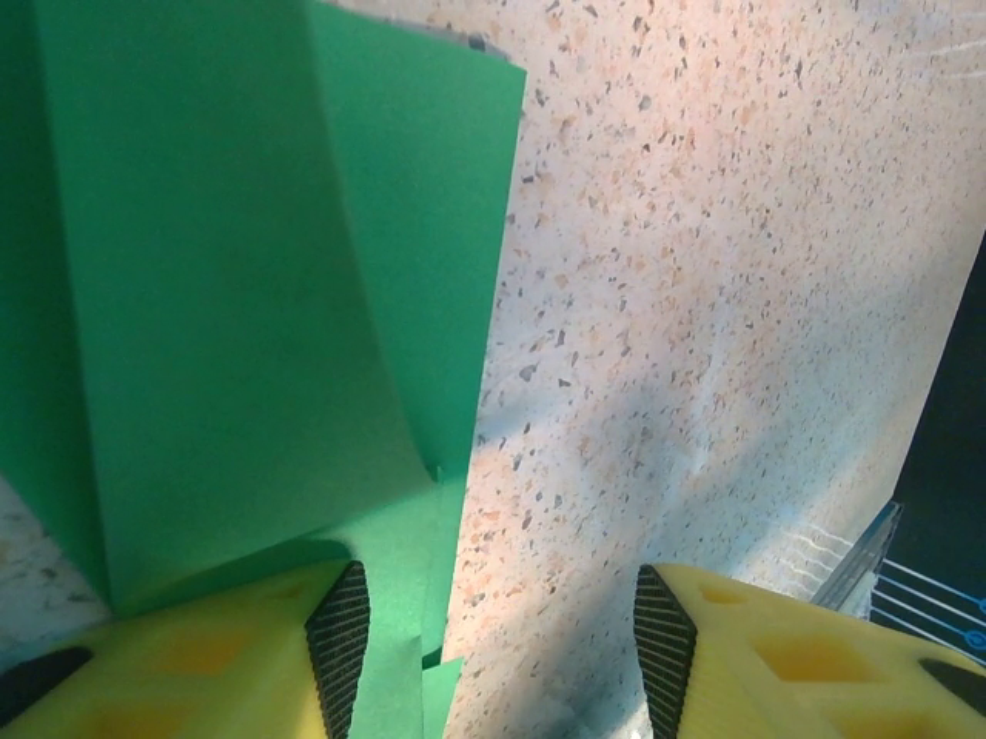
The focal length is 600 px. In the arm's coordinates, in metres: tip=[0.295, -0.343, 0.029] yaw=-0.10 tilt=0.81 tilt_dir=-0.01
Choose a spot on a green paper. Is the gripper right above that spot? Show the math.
Green paper: pixel (46, 462)
Spot straight below the gripper: (431, 538)
Error right in the image: about -0.047 m
Error up in the image: about 0.037 m
Image right, in the arm's axes = (cos(yaw), sin(yaw)) = (cos(-0.10), sin(-0.10)) = (0.995, -0.100)
Image up, in the arm's axes = (-sin(yaw), cos(yaw)) = (0.100, 0.995)
Move = error right * image right + error up * image up = -0.047 * (0.995, -0.100) + 0.037 * (0.100, 0.995) = (-0.043, 0.042) m
New position = tip + move = (0.295, -0.343) + (-0.043, 0.042) = (0.252, -0.301) m
Length of the move = sqrt((-0.043)^2 + 0.042^2) = 0.060 m
Lined up (within 0.02 m)? 0.060 >= 0.02, so no
